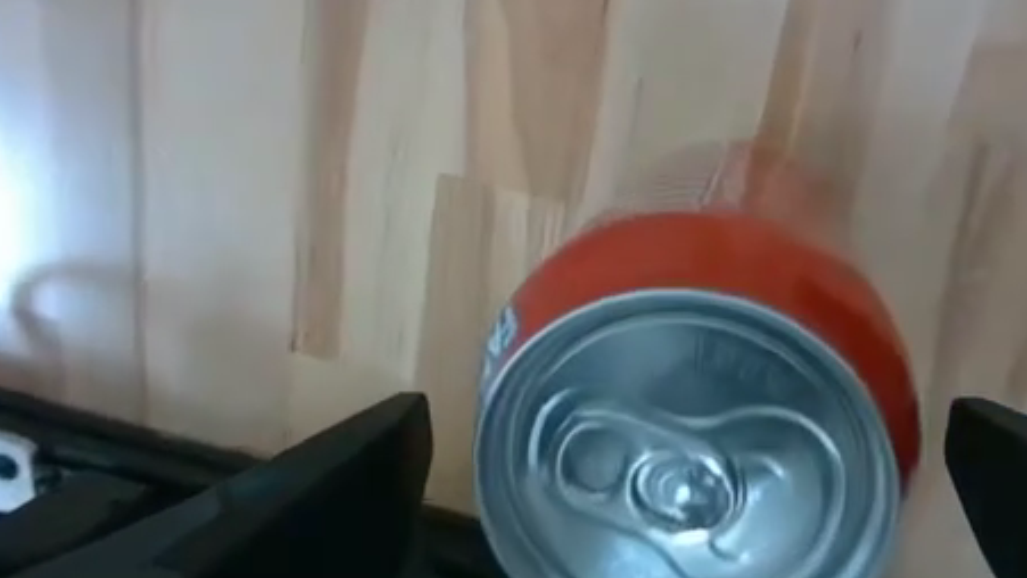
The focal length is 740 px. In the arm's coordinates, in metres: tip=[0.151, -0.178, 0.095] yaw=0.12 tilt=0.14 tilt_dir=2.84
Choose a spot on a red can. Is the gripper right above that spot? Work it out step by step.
Red can: at (691, 460)
Spot straight below the gripper: (691, 425)
Offset right in the image ≈ 0.001 m
Offset up in the image ≈ 0.007 m, ignoring height (the point only appears below the landing spot because of the viewpoint)
Image right, in the arm's axes = (cos(yaw), sin(yaw)) = (cos(0.12), sin(0.12)) = (0.993, 0.120)
Image up, in the arm's axes = (-sin(yaw), cos(yaw)) = (-0.120, 0.993)
Move = offset right × image right + offset up × image up = 0.001 × (0.993, 0.120) + 0.007 × (-0.120, 0.993) = (0.000, 0.007) m
New position = tip + move = (0.151, -0.178) + (0.000, 0.007) = (0.151, -0.171) m
Length of the move = √(0.000² + 0.007²) = 0.007 m
Lined up (within 0.02 m)? 0.007 < 0.02, so yes
